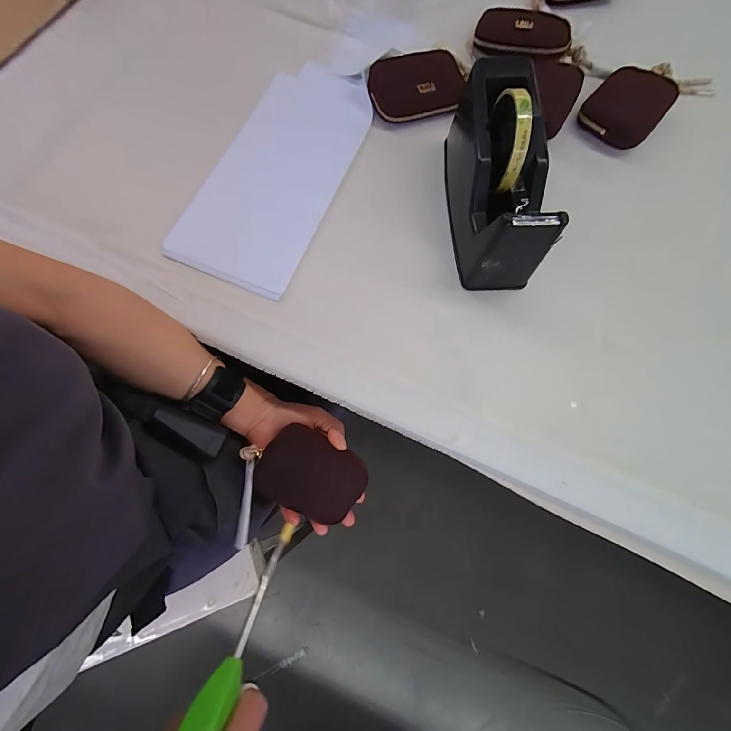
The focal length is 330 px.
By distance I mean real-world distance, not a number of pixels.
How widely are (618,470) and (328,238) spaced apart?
37.2 cm

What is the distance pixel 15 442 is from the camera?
0.532 feet

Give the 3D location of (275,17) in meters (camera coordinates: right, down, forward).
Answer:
(-0.124, -0.481, 0.451)

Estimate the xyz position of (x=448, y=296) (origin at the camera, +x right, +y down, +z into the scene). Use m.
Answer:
(0.089, -0.073, 0.349)

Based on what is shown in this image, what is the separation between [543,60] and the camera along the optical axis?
400mm

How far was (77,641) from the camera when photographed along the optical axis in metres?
0.223

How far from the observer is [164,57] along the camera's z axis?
45.4 cm

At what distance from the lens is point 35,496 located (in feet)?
0.540

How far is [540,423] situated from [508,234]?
0.182 metres

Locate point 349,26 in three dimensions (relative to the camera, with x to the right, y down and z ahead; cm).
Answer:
(-2.1, -45.2, 43.5)

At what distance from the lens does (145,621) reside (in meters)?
0.327

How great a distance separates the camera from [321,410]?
1.216 feet

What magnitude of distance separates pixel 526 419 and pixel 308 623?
958mm

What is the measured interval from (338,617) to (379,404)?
91.7 cm

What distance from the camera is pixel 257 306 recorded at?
1.125 ft

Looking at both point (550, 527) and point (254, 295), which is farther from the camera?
point (550, 527)

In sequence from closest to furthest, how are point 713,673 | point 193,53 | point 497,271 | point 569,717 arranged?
point 497,271
point 193,53
point 569,717
point 713,673

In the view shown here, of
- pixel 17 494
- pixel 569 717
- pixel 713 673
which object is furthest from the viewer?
pixel 713 673

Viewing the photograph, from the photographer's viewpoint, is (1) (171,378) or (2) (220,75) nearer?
(1) (171,378)

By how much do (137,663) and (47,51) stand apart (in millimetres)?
1213

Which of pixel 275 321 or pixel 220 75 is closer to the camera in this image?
pixel 275 321

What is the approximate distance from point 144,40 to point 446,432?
0.647 metres

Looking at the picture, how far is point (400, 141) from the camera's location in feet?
1.341
